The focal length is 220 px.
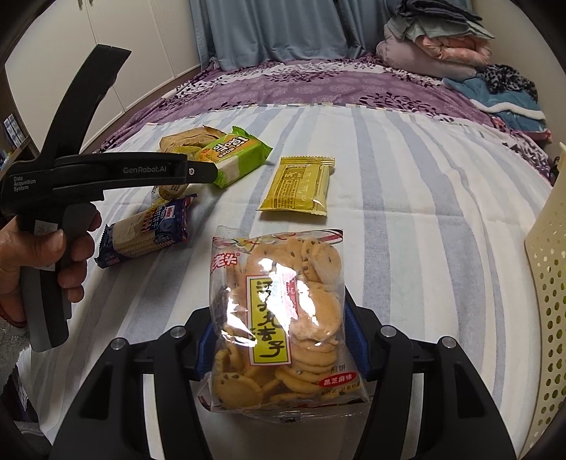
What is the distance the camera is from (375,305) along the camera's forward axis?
116 millimetres

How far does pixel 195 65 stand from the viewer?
1.02 metres

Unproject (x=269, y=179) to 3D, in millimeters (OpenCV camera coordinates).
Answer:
(-12, -52, 205)

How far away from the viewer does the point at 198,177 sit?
0.16 m

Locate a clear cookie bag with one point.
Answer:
(279, 318)

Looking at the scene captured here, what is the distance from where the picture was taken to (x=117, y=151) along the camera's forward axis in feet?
1.47

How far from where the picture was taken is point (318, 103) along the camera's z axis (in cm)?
53.2

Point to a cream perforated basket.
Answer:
(552, 283)

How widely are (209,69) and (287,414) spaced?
64.91 inches

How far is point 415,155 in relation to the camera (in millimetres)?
204

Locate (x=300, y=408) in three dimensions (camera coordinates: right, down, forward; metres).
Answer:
(0.007, 0.069, 0.065)

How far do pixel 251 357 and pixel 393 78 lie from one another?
107.5 centimetres

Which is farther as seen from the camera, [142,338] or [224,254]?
[142,338]

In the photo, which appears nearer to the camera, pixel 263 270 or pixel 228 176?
pixel 263 270

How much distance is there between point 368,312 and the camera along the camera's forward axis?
87 millimetres

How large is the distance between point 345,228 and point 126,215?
24.8 cm

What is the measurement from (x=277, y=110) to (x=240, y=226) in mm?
288

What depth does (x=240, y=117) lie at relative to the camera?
1.236 ft

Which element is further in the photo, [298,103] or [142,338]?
[298,103]
